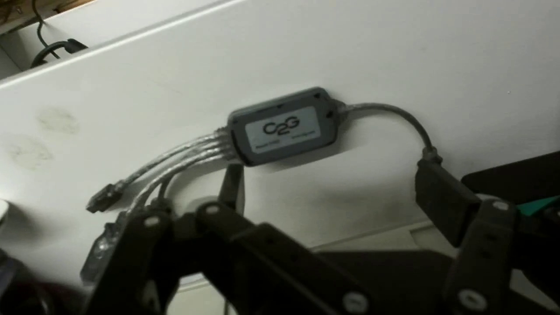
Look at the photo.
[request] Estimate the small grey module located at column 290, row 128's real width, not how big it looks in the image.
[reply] 0.7 inches.
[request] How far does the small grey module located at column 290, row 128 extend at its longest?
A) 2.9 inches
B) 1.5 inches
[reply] B
